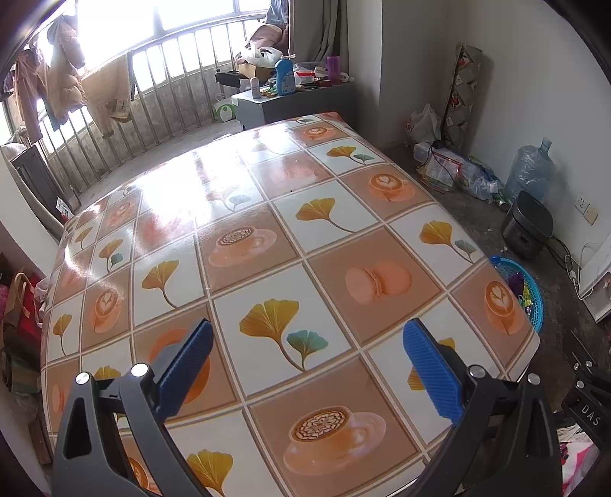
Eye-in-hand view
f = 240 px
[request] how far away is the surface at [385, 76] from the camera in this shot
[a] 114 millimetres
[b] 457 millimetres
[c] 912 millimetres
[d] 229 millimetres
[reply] [c]
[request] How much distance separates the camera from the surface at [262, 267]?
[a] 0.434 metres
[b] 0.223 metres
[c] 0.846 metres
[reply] [b]
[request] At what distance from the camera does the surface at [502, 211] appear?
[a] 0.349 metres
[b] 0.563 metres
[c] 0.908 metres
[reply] [c]
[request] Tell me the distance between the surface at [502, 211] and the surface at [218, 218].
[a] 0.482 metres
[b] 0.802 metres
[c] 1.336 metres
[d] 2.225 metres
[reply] [c]
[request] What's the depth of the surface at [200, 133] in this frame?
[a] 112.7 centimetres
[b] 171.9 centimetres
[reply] [b]
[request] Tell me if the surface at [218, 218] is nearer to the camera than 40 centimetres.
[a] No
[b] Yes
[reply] [b]
